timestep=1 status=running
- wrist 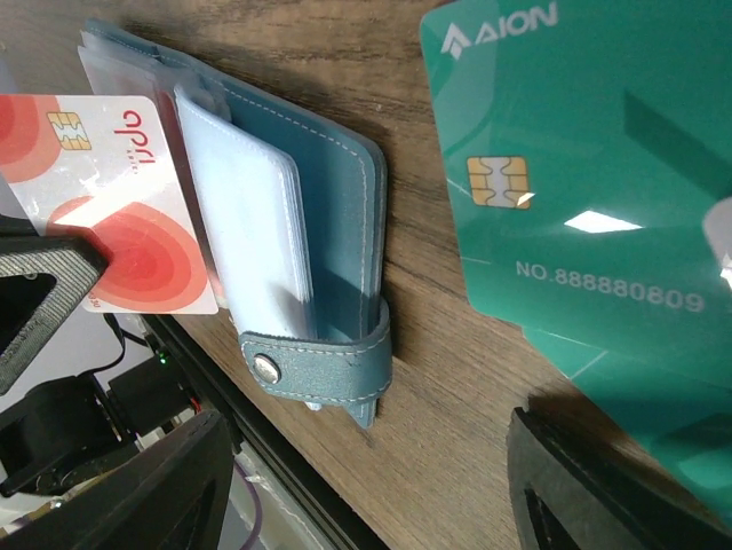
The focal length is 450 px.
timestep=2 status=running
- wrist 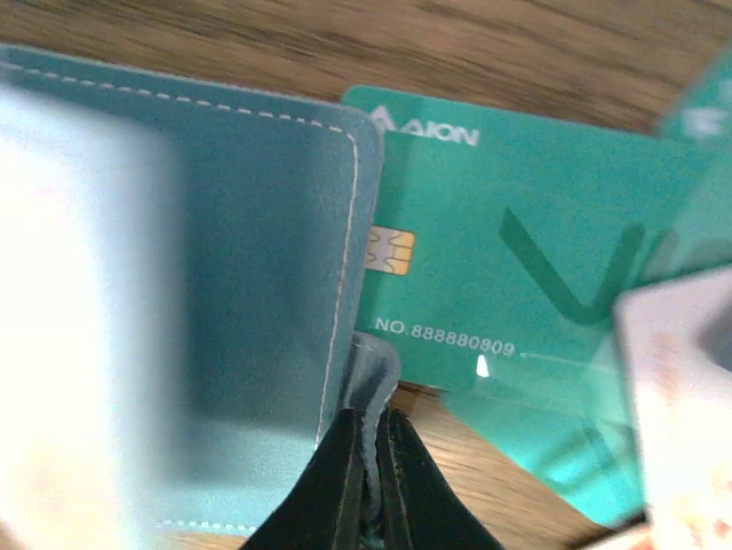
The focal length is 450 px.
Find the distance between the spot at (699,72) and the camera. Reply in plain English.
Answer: The spot at (699,72) sits about 66 millimetres away.
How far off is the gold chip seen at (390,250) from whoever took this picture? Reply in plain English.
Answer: That's 81 millimetres.
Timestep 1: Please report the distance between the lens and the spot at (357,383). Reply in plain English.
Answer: 107 millimetres from the camera.
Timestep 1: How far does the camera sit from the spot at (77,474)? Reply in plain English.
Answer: The depth is 366 millimetres.
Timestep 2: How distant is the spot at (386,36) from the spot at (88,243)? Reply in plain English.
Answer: Just about 64 millimetres.
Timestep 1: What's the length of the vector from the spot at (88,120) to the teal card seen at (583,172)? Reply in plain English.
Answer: Approximately 126 millimetres.
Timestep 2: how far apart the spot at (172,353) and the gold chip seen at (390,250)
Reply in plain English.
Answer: They're about 49 millimetres apart.
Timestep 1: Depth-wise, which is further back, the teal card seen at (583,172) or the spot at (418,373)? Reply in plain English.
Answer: Probably the spot at (418,373).
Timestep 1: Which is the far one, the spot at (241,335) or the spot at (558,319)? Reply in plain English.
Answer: The spot at (241,335), by depth.
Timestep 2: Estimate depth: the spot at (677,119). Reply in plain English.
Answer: The depth is 68 millimetres.
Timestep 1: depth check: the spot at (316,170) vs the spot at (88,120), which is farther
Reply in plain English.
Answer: The spot at (88,120), I'd say.
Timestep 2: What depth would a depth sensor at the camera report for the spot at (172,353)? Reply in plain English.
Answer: Estimated at 91 millimetres.
